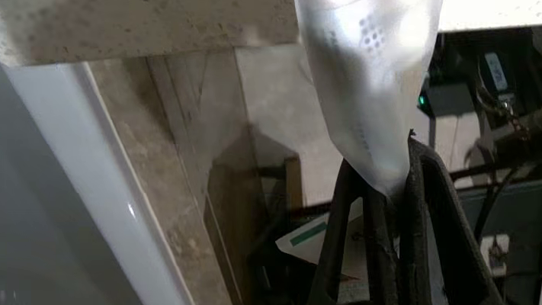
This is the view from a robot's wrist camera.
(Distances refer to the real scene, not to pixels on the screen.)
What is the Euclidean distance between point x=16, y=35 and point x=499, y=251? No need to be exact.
13 inches
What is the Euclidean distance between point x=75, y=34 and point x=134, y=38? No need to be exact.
1 inch
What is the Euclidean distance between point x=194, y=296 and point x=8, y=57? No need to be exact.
16 inches
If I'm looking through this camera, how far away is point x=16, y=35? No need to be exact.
10 inches
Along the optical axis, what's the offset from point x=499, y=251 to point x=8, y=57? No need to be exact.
-4 inches
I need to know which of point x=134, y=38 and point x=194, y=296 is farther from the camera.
Point x=194, y=296
